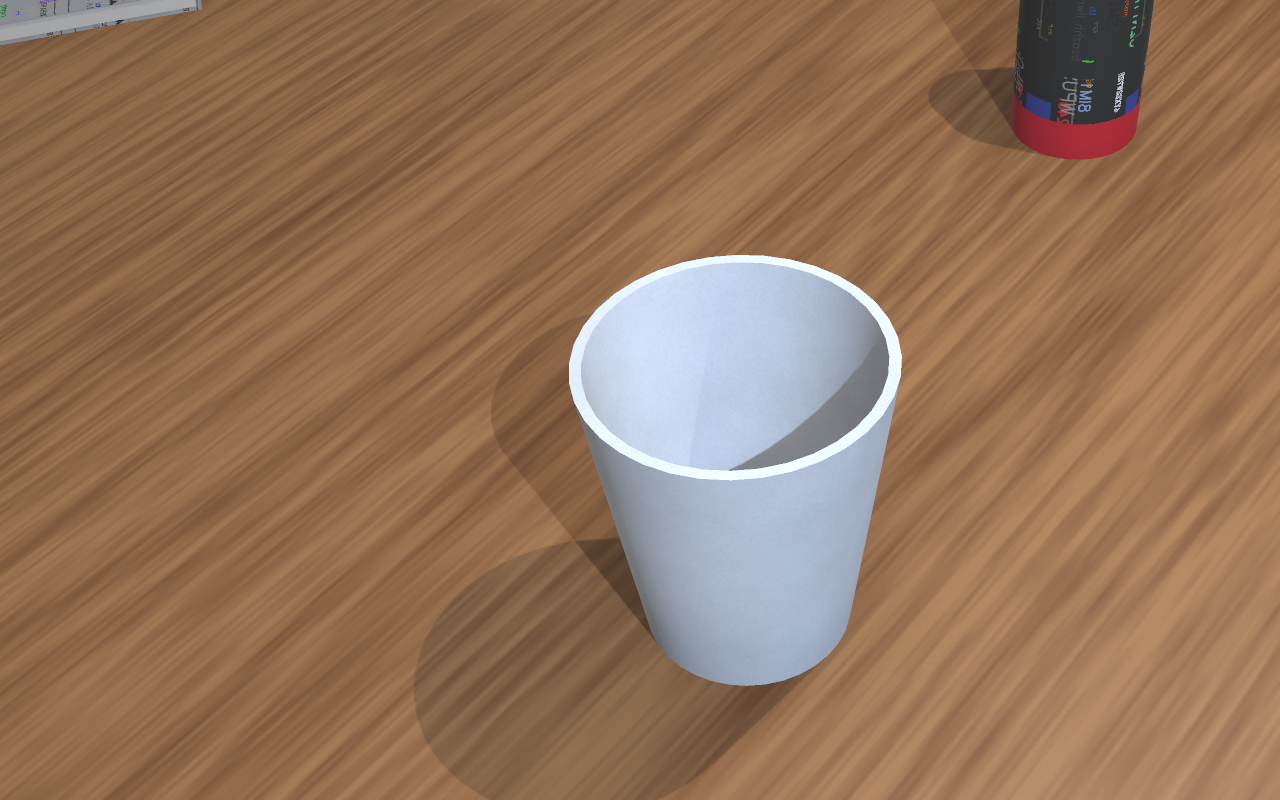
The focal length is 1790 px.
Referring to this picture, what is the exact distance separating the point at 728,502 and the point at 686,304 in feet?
0.24

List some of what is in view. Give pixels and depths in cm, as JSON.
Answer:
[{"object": "cup", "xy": [732, 405], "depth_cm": 48.8}]

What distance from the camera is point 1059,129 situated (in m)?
0.63

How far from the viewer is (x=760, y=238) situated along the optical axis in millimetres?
615

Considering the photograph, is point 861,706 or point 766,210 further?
point 766,210

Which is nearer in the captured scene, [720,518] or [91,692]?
[720,518]

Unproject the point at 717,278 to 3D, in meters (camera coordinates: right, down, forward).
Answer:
(0.020, -0.032, 0.465)

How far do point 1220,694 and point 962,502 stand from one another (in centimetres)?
9.2

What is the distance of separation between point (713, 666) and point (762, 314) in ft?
0.31

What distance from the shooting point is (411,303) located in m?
0.60

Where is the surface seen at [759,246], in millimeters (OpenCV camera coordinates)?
(41, -52, 612)

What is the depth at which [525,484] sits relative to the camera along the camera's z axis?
1.767 feet

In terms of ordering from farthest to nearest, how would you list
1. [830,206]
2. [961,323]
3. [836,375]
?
[830,206] > [961,323] > [836,375]

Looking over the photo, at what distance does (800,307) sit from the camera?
464 mm

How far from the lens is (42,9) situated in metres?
0.75

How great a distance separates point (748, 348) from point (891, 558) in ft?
0.26

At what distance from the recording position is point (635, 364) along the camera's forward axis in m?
0.47

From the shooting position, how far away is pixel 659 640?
48.5cm
